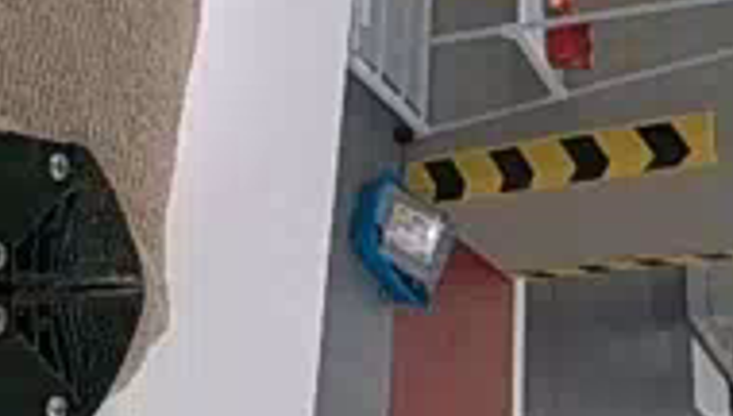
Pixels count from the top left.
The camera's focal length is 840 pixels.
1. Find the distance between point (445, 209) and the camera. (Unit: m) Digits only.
2.31
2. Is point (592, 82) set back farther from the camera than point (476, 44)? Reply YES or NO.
NO
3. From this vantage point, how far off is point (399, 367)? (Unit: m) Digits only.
2.25
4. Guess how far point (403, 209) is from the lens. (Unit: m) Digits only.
2.04
